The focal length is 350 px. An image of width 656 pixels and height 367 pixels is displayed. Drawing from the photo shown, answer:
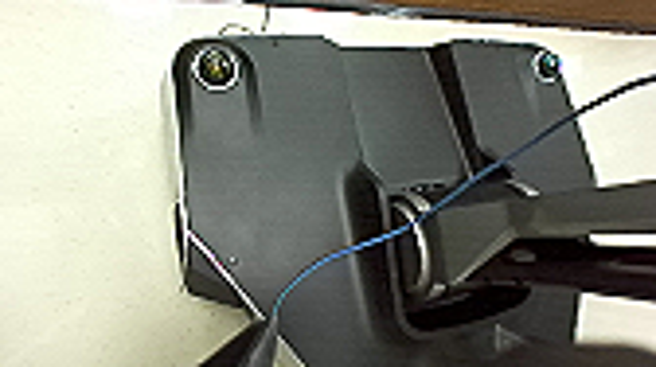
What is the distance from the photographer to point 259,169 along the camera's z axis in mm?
434

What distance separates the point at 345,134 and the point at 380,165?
7.5 centimetres

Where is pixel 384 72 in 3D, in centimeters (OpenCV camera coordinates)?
(8.9, -17.4, 55.3)

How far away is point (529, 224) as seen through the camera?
30.0 centimetres

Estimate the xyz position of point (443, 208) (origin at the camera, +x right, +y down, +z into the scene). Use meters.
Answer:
(0.118, 0.026, 0.363)

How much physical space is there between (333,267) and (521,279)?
0.197 metres

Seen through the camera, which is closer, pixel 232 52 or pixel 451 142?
pixel 232 52

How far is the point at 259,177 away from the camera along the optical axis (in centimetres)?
43.2

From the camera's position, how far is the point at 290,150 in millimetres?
449

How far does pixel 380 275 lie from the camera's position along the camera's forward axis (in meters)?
0.427

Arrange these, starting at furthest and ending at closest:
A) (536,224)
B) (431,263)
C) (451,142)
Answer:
1. (451,142)
2. (431,263)
3. (536,224)

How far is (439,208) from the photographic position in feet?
1.190

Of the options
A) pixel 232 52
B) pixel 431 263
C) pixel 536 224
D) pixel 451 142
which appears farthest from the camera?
pixel 451 142

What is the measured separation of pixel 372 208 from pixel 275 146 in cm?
14.4

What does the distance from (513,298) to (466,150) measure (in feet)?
0.737

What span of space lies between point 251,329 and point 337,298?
31.6 centimetres

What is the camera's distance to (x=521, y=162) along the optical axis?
556 millimetres

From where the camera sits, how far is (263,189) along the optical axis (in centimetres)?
43.0

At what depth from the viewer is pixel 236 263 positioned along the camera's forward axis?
0.401m

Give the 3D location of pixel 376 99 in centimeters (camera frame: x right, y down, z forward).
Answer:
(7.4, -12.7, 53.6)

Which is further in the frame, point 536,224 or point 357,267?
point 357,267

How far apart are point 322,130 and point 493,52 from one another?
1.147 feet
